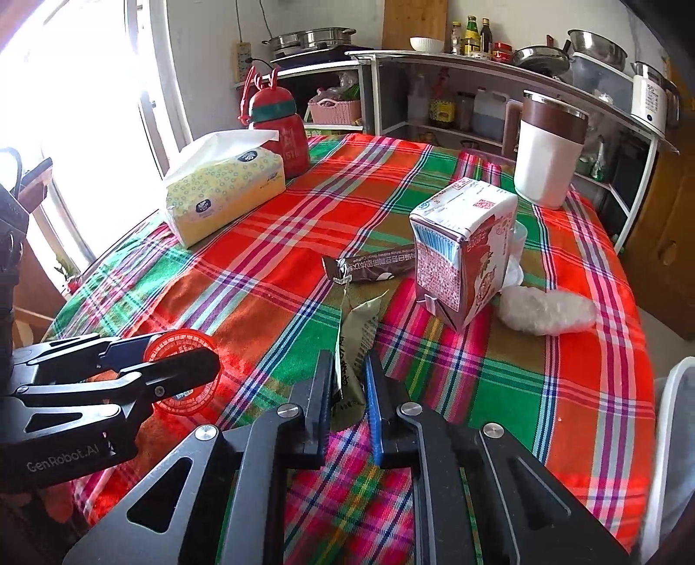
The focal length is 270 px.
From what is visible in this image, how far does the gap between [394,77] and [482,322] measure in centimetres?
110.9

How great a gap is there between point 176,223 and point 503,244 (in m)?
0.26

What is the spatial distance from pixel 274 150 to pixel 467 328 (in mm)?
281

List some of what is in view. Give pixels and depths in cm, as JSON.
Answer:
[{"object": "pale green printed sachet wrapper", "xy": [359, 343], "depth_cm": 12.4}, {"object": "pink-and-white milk carton", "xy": [463, 252], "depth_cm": 10.5}]

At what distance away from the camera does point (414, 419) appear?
0.07 meters

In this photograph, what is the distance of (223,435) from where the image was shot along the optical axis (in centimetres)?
7.0

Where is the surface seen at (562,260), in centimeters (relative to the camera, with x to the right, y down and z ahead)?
(19.3, -2.8, 18.0)

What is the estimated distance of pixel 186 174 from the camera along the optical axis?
23.0 centimetres

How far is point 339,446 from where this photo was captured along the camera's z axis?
11.2cm

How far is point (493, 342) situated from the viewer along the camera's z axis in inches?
5.56

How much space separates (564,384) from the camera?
0.369 feet

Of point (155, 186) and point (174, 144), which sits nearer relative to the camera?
point (174, 144)

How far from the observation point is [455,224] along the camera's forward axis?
0.337ft

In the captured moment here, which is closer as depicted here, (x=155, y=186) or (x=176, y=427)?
(x=176, y=427)

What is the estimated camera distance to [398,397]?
8.8 cm

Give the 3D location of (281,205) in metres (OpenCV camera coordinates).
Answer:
(-0.069, -0.094, 0.273)

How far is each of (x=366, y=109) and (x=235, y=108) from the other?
0.70 metres

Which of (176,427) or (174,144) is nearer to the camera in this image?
(176,427)
